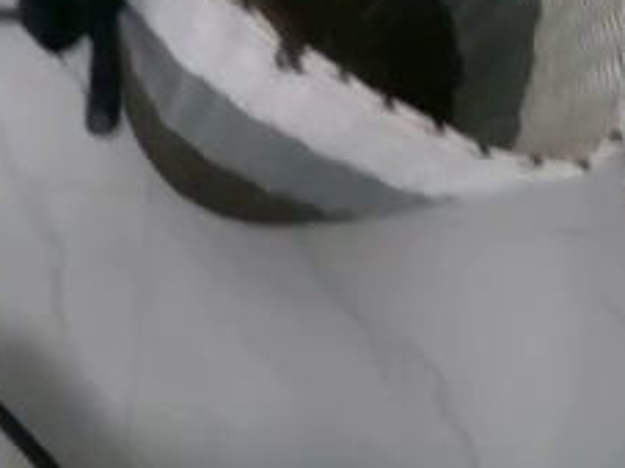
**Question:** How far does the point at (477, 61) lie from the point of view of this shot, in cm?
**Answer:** Somewhere near 87.4cm.

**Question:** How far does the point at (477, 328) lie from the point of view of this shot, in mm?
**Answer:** Looks like 1037mm.

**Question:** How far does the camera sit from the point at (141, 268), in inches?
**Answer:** Looks like 38.1in.

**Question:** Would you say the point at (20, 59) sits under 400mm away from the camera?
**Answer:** No.

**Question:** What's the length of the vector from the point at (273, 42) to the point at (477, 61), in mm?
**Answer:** About 365mm, straight-line.

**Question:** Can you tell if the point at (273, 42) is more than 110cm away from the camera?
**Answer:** No.

